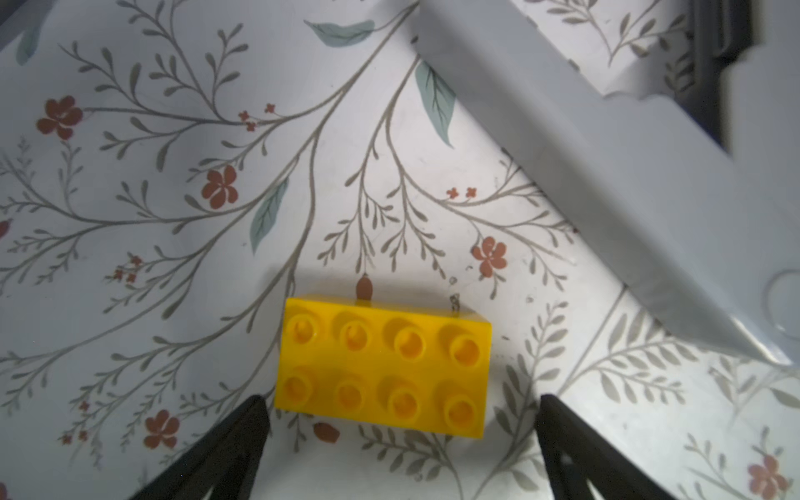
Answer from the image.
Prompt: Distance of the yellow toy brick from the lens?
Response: Roughly 8.7 cm

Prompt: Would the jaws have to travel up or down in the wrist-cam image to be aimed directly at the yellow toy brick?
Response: Up

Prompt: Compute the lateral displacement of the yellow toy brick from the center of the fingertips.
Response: Left by 0.7 cm

